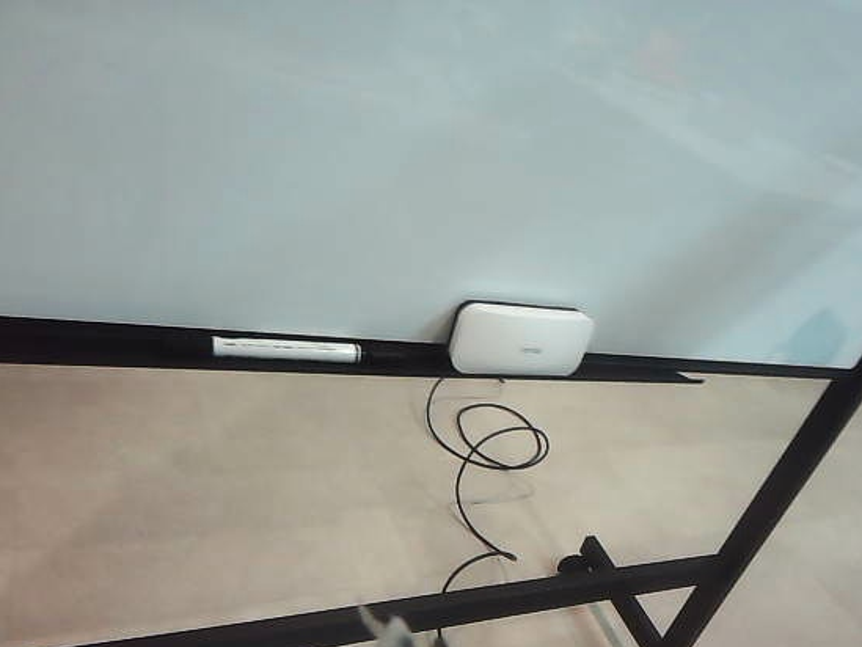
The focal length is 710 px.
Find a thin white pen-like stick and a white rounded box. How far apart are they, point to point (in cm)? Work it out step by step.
Thin white pen-like stick: at (288, 347), depth ~ 53.1 cm
White rounded box: at (520, 339), depth ~ 59.5 cm
Offset in the image plane ~ 17.6 cm
Depth offset = 59.5 - 53.1 = 6.4 cm
Total distance = sqrt(offset in the image plane**2 + depth offset**2) = sqrt(17.6**2 + 6.4**2) = 18.7 cm
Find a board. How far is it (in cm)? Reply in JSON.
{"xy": [366, 157], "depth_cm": 48.3}
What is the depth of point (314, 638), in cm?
74.8
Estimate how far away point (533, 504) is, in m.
1.54
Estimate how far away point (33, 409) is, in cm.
134.8
